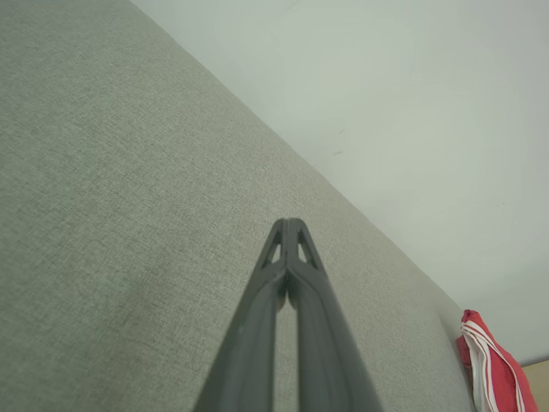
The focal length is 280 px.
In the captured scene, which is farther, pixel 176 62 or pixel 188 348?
pixel 176 62

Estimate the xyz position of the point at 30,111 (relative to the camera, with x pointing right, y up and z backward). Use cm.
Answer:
(-14.4, 5.6, -16.0)

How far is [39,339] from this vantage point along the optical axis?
118mm

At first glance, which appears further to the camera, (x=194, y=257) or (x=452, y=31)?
(x=452, y=31)

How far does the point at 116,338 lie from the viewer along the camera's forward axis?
136 mm

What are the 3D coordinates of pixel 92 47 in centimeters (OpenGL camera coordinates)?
(-15.3, 13.3, -22.7)

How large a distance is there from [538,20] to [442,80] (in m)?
0.168

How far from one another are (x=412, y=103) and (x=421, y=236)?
14.08 inches

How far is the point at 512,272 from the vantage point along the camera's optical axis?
754mm

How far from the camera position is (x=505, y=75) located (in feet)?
1.541

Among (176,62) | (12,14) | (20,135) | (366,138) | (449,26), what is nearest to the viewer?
(20,135)

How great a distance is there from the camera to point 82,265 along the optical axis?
140 millimetres

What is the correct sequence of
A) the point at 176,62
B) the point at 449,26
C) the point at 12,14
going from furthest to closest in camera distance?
the point at 449,26
the point at 176,62
the point at 12,14

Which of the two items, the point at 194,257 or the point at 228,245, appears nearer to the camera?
the point at 194,257

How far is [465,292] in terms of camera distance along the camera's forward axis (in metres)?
0.823

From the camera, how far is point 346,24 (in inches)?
17.82

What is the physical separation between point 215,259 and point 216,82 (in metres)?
0.268

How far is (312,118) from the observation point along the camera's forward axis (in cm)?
55.7

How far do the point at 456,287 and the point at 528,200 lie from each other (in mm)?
327

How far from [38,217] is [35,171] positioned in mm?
27

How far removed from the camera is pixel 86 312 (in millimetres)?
133

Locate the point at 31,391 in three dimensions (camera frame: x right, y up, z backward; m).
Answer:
(-0.097, -0.074, -0.109)

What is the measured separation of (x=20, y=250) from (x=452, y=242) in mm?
828
